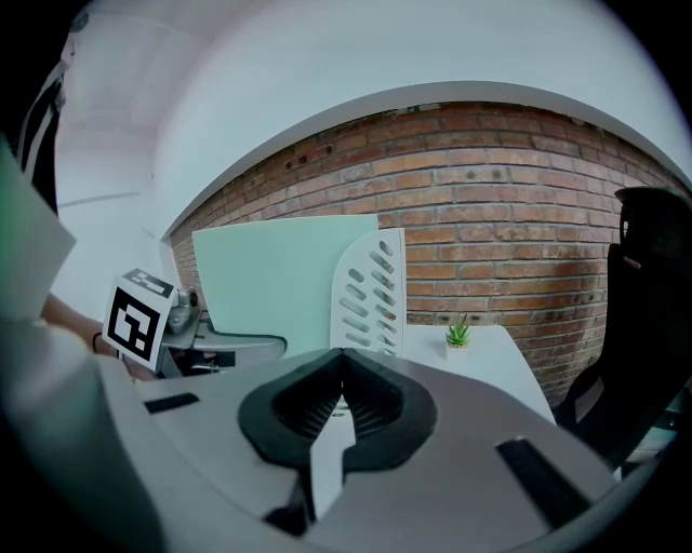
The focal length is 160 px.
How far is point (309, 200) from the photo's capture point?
0.59m

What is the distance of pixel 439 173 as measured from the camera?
402mm

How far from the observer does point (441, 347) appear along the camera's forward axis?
364 millimetres

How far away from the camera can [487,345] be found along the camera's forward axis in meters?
0.32

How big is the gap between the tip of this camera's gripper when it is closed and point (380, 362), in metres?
0.03

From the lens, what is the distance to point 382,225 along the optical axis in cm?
51.4

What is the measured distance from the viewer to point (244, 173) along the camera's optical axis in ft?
2.27

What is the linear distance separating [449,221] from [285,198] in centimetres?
61.7

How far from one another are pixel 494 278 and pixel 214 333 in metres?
0.66

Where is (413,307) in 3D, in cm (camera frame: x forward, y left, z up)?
(54.3, -24.0, -12.6)

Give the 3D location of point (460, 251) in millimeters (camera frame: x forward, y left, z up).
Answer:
(438, -351, 63)

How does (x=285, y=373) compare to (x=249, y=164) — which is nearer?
(x=285, y=373)

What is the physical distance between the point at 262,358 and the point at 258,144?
26.34 inches

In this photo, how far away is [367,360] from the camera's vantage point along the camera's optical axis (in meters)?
0.09

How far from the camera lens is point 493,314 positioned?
17.03 inches

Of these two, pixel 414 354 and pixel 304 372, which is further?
pixel 414 354

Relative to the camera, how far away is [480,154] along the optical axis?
1.094 ft

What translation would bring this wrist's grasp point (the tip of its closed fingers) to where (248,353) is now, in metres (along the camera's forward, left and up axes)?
(0.028, 0.087, -0.026)

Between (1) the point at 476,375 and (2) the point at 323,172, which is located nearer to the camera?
(1) the point at 476,375

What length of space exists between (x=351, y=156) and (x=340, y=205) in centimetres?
17.8

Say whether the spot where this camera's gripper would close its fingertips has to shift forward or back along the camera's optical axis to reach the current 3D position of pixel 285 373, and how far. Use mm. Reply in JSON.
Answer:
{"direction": "back", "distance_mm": 34}

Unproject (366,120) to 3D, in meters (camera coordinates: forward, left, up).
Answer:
(0.428, -0.069, 0.507)

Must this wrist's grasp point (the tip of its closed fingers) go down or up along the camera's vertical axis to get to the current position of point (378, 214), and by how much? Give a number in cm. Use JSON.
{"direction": "up", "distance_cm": 23.9}

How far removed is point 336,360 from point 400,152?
56.7cm

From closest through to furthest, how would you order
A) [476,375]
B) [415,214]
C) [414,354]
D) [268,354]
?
[268,354] → [476,375] → [414,354] → [415,214]

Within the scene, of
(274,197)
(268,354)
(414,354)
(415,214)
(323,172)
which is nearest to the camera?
(268,354)

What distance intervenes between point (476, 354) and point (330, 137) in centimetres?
79.9
